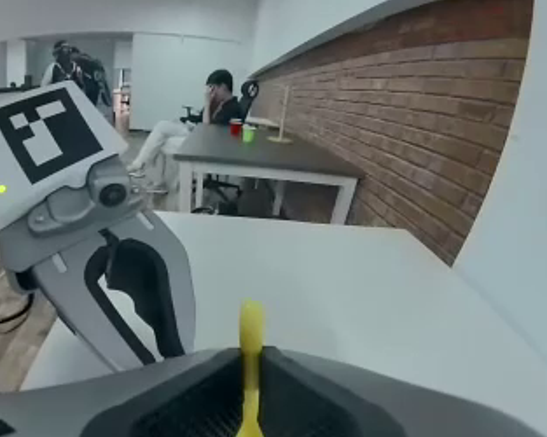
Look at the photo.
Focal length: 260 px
[request] When you look at this picture and think about how far things are from the camera, which would you say is nearer, point (463, 371) or point (338, 0)? Answer in a sentence.
[reply] Point (463, 371) is closer to the camera.
[request] I need the actual distance from point (332, 159) to point (189, 229), not the on-screen one. Tell me briefly.
[reply] Estimated: 100.1 cm.
[request] I'd like to know the distance between point (338, 0) and point (463, 371). Tell me briefly.
[reply] About 151.4 cm, straight-line.
[request] I need to know: is point (189, 229) nearer the camera than point (194, 18) is? True or false?
[reply] true
[request] depth from camera for point (41, 360)
Answer in a sentence.
[reply] Its depth is about 18.1 cm.
[request] How far away does point (332, 159) sit from the point where this was shot? Answer in a sentence.
[reply] Its depth is about 127.8 cm.
[request] Compute the depth of point (413, 250) in camera coordinates. Tell me briefly.
[reply] About 49.9 cm.
